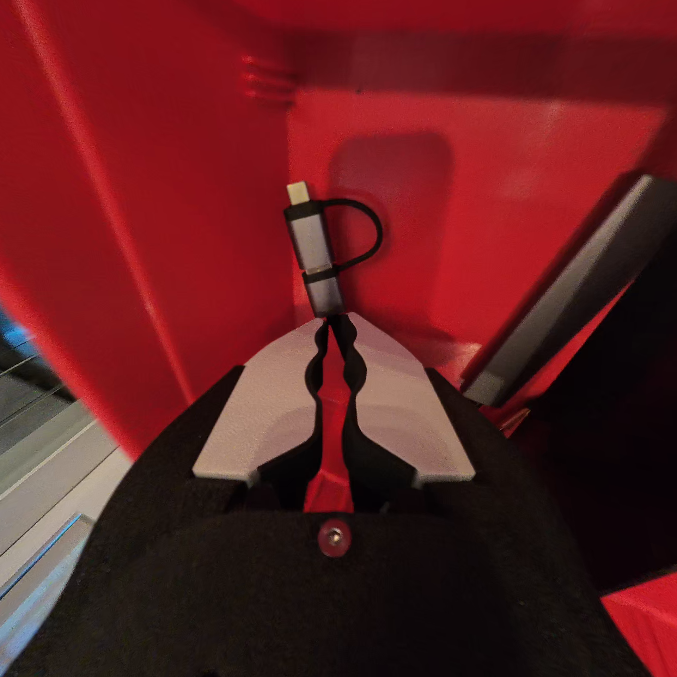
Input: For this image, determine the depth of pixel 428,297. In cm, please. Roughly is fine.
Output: Relative to the camera, pixel 428,297 sits at a depth of 13 cm.
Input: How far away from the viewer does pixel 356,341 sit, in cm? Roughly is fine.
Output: Measured from the camera, pixel 356,341 is 11 cm away.
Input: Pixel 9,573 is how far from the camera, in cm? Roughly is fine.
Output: Pixel 9,573 has a depth from the camera of 197 cm.
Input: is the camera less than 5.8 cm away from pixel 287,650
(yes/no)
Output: yes
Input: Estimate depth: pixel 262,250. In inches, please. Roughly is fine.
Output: From the lens, pixel 262,250 is about 5 in away.
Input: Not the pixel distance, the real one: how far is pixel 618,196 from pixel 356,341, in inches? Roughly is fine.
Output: The direct distance between pixel 618,196 and pixel 356,341 works out to 4 in.
